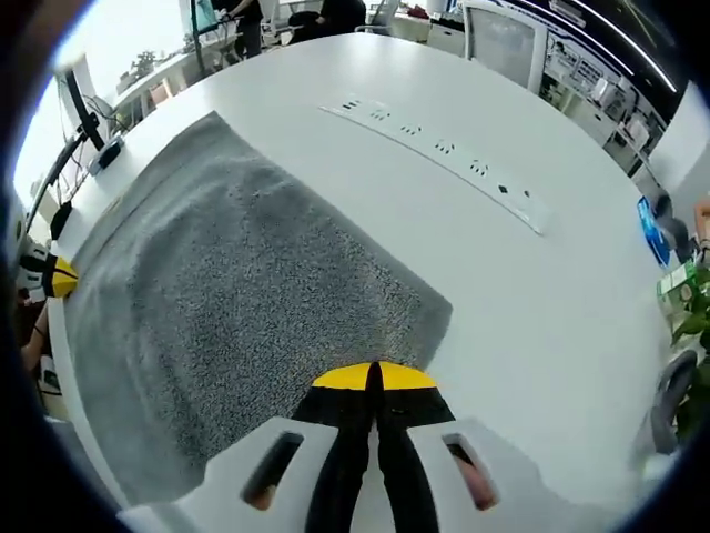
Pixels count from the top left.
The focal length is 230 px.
Input: Distance of the surface at (267, 358) from the lens?
(1) 77 mm (2) 109 mm (3) 154 mm
Output: 2
Input: How far does the camera sit from the surface at (487, 170)?
(1) 204 mm (2) 340 mm (3) 123 mm
Output: 1
Input: What's the depth to the surface at (290, 403)?
(1) 100 mm (2) 67 mm
Output: 1
Input: How much distance separates the camera from the surface at (334, 126)?
(1) 116 mm (2) 62 mm (3) 217 mm
Output: 3
Input: Compare the depth of the surface at (474, 388) and the surface at (531, 295). Which is farther?
(1) the surface at (474, 388) (2) the surface at (531, 295)
Output: 2
Input: Along the viewing direction, how far away is the surface at (488, 120)?
(1) 263 mm (2) 455 mm (3) 789 mm
Output: 1
Input: Judging from the image, how far is the surface at (531, 295) from the surface at (267, 358)?
(1) 95 mm (2) 183 mm
Output: 2
